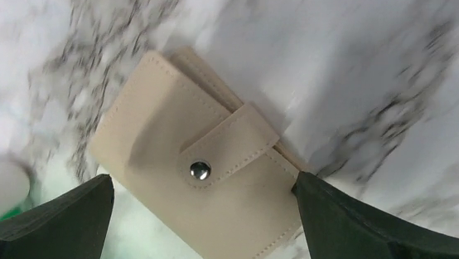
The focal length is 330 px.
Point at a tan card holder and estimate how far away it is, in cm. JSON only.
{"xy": [194, 151], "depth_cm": 14.5}
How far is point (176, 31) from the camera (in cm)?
14.8
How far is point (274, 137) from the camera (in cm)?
14.2
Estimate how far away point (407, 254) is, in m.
0.063
